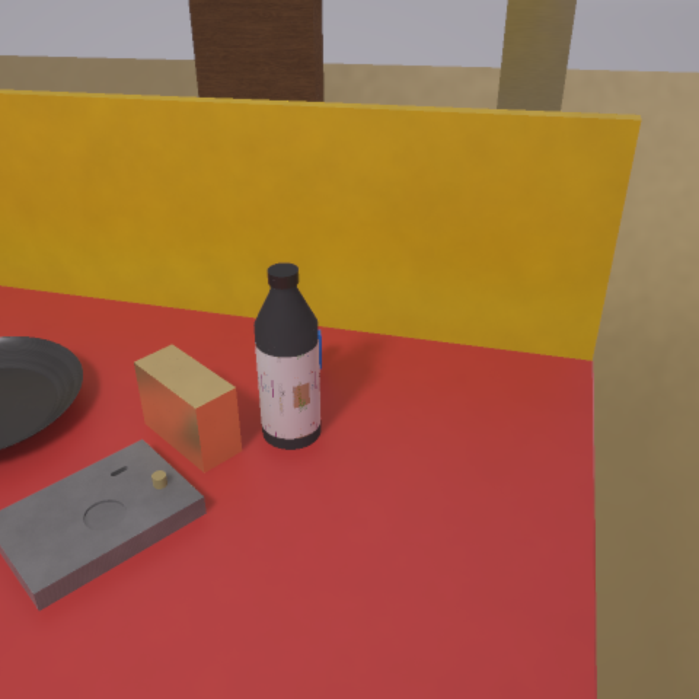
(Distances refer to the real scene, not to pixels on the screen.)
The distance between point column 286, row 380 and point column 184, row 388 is 10.2 cm.
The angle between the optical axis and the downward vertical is 57°.
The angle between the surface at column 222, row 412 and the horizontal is 90°.
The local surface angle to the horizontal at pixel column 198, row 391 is 0°.
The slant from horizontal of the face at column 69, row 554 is 0°.
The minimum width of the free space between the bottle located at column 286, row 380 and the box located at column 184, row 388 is 2.9 cm.
